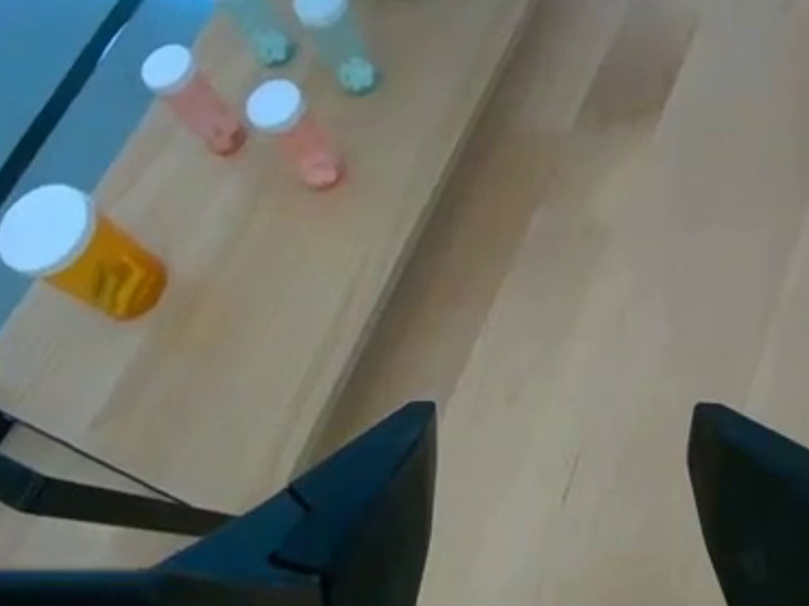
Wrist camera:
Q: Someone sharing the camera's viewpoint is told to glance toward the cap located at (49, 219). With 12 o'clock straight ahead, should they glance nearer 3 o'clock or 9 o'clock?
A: 9 o'clock
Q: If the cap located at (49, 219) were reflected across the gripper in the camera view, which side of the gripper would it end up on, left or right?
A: Right
